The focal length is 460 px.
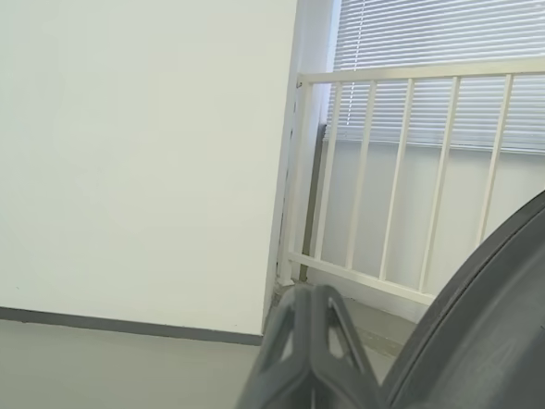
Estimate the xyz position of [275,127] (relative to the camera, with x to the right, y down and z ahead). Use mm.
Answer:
(11, -255, 1515)

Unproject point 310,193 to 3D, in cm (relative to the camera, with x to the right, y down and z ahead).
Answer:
(15.5, -4.2, 183.5)

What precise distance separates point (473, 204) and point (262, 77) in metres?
0.782

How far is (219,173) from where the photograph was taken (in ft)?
5.073

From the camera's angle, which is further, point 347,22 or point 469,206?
point 347,22

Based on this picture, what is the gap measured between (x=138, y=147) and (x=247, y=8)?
576 mm

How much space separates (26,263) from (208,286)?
2.079ft

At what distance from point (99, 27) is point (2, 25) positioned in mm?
314

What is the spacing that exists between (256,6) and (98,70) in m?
0.553

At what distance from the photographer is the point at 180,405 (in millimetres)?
1208

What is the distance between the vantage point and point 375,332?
58.12 inches

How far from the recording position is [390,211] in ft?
4.965

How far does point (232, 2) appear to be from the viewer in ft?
4.859

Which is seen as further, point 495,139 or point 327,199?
point 327,199

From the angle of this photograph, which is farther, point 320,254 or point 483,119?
point 320,254

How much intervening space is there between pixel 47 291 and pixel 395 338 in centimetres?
120.1

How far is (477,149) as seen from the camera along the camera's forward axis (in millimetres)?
1318

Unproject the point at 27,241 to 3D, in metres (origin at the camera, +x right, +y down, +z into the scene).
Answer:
(-0.833, 0.130, 1.634)

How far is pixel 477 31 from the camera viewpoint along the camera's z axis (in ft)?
4.700

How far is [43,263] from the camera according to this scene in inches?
64.47

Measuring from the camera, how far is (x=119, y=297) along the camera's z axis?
1621mm
